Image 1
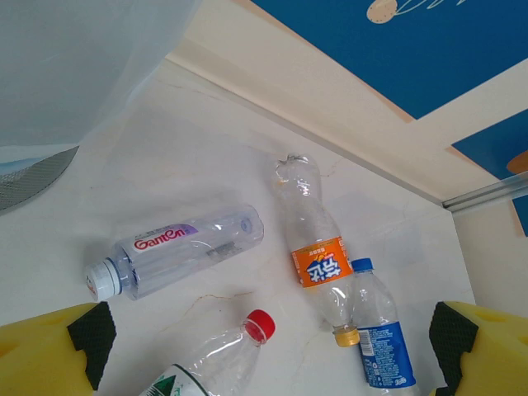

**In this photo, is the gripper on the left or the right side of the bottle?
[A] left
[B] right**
[B]

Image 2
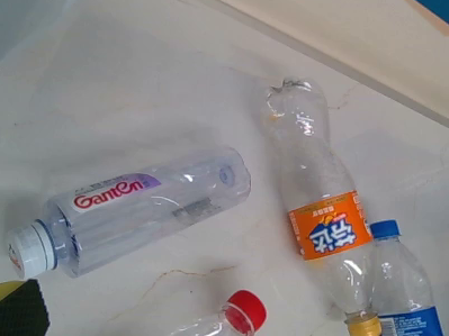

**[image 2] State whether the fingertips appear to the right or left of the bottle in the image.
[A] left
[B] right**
[B]

